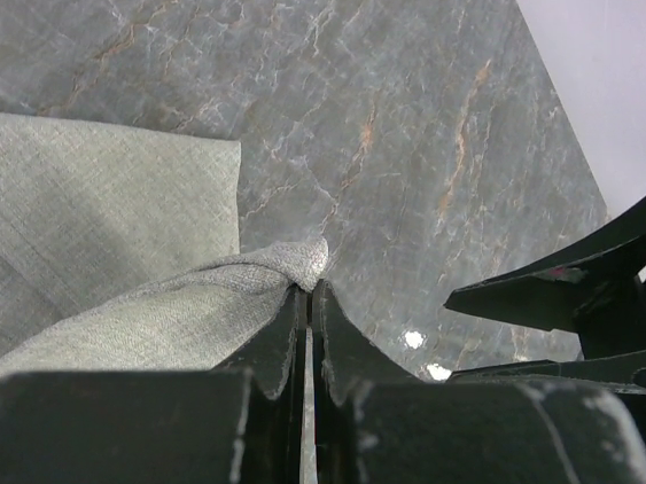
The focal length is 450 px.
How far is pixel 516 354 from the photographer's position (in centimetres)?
45.8

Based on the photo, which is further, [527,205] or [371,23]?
[527,205]

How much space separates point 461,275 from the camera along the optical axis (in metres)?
0.412

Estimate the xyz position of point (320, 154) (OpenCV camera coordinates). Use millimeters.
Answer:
(-2, -64, 327)

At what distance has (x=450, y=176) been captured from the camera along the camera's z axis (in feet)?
1.328

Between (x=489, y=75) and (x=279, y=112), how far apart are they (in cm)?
24.7

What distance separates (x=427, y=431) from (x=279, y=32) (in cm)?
32.2

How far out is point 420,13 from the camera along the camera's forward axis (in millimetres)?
387

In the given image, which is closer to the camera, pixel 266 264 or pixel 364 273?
pixel 266 264

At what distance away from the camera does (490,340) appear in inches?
17.08

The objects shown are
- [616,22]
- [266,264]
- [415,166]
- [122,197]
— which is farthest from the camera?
[616,22]

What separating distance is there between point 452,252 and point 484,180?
0.084 meters

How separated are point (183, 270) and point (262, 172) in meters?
0.085

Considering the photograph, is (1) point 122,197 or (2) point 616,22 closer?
(1) point 122,197

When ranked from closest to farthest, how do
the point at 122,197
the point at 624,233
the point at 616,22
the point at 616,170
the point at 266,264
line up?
the point at 266,264, the point at 624,233, the point at 122,197, the point at 616,22, the point at 616,170

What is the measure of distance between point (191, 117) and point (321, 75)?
10.8 cm

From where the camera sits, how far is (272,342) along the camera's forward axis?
0.304 feet

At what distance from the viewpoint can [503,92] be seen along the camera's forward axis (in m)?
0.452

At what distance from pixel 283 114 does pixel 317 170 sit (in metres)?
0.046

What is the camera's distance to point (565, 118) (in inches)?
20.43

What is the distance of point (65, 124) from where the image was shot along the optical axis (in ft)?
0.751

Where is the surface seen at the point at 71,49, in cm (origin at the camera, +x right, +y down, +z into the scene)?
(-13.6, -10.4, 23.6)

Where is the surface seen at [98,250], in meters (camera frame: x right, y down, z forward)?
(-0.121, 0.005, 0.240)
